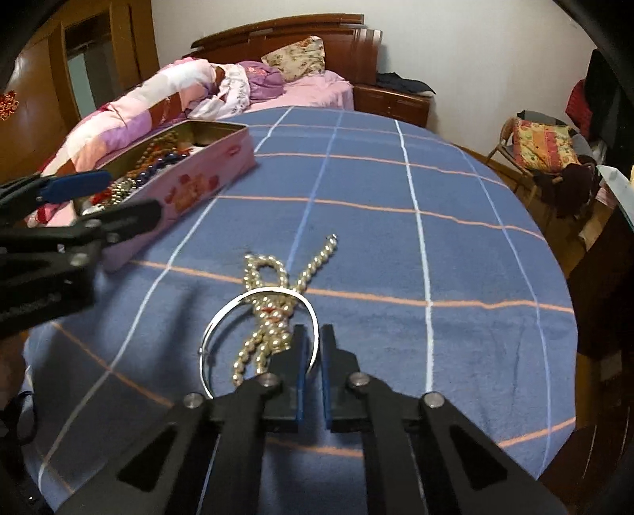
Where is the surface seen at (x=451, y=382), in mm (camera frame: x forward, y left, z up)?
(103, -75, -59)

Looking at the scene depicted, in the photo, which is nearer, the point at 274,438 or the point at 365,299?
the point at 274,438

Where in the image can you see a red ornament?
[9, 104]

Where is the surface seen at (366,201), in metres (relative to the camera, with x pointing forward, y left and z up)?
(0.202, -0.050, 0.061)

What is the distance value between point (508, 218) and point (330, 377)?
9.34 inches

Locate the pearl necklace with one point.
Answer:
(274, 317)

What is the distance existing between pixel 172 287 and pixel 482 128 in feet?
7.39

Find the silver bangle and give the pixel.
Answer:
(221,315)

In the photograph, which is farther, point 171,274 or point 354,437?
point 171,274

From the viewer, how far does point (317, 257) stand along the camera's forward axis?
16.1 cm

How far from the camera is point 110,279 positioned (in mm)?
156

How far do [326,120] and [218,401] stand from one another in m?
0.38

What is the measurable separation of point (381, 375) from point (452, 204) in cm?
17.5

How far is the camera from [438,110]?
4.716ft

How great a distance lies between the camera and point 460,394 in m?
0.10

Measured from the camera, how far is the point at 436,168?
0.24 m

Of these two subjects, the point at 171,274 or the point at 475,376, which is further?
the point at 171,274

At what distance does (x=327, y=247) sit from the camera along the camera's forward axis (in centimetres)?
16.6

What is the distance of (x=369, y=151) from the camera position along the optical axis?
0.26 m

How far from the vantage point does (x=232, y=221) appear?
19.3cm
